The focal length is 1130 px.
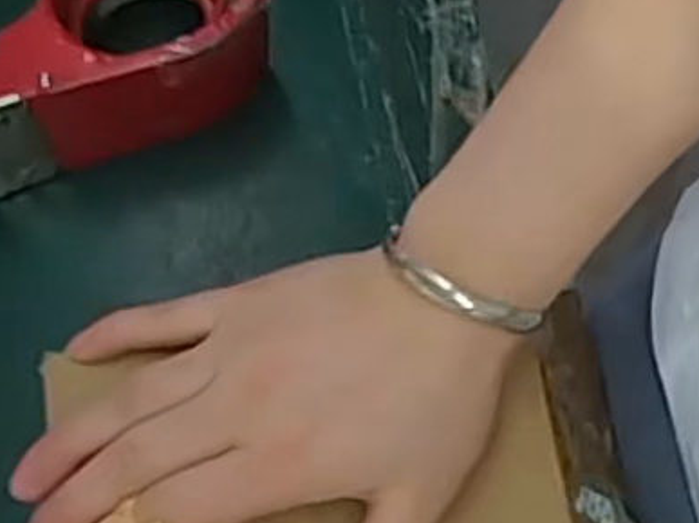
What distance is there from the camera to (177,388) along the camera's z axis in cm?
36.4

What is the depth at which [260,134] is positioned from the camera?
1.790 feet

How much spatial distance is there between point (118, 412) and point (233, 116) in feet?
0.701

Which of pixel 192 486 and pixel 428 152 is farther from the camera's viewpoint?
pixel 428 152

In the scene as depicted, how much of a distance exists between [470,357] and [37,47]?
241 millimetres

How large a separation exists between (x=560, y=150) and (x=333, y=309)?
87mm

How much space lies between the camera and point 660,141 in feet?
1.124

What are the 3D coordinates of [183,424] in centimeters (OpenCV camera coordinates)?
(-5.1, 5.0, 35.7)

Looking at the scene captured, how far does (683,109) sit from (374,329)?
0.118 meters

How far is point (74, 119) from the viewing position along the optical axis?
1.636ft

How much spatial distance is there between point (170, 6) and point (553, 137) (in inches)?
11.49

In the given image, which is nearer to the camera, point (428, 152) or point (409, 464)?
point (409, 464)

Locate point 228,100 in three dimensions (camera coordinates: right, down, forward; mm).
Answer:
(-55, -75, 526)

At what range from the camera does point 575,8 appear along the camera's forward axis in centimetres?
33.5

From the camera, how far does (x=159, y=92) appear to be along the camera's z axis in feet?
1.644

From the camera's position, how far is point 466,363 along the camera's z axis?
0.354 metres

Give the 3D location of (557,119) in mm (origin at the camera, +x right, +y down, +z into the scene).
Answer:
(64, -44, 342)

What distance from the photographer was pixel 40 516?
14.34 inches

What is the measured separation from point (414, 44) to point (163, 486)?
0.961 ft

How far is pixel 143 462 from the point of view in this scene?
0.354m
